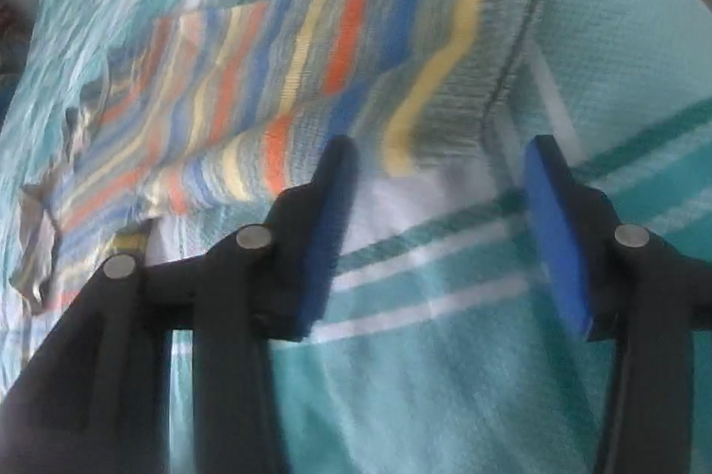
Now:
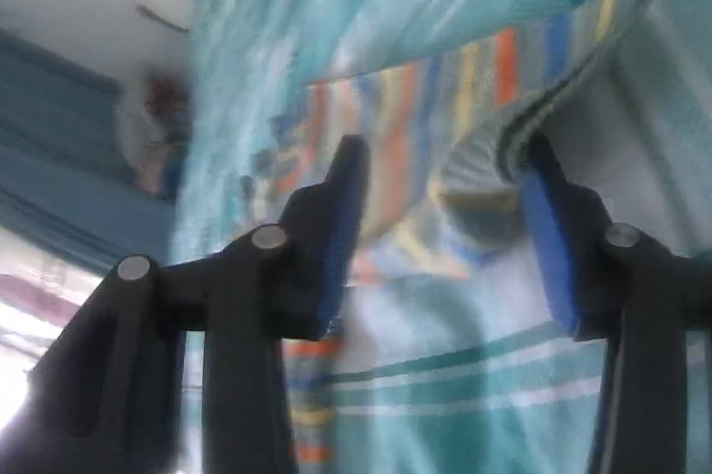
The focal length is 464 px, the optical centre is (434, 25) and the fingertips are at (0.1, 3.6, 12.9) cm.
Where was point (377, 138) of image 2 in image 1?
[214, 69]
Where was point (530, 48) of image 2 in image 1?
out of view
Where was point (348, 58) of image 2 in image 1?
out of view
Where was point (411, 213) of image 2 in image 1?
[235, 140]
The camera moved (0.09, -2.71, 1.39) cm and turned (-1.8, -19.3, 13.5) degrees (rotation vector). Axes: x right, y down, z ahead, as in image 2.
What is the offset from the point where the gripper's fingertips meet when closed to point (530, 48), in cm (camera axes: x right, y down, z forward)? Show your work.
Same point in image 1: out of view, so can't triangulate
Depth ≈ 16.5 cm
Right of the camera = (x − centre x) × depth ÷ focal length = (530 − 434) × 16.5 ÷ 464 = 3.4 cm
Down from the camera = (y − centre y) × depth ÷ focal length = (48 − 25) × 16.5 ÷ 464 = 0.8 cm
Offset = (right, down, depth) − fingertips = (3.4, 0.8, 16.5) − (0.1, 3.6, 12.9) = (3.3, -2.8, 3.6) cm
Would closing now pinch that exact spot? no
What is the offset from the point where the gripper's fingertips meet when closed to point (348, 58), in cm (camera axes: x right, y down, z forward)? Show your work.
Same point in image 1: out of view, so can't triangulate
Depth ≈ 33.7 cm
Right of the camera ≈ -6.4 cm
Down from the camera ≈ 2.4 cm
Offset = (right, down, depth) − fingertips = (-6.4, 2.4, 33.7) − (0.1, 3.6, 12.9) = (-6.5, -1.2, 20.8) cm
Would closing now pinch that exact spot? no
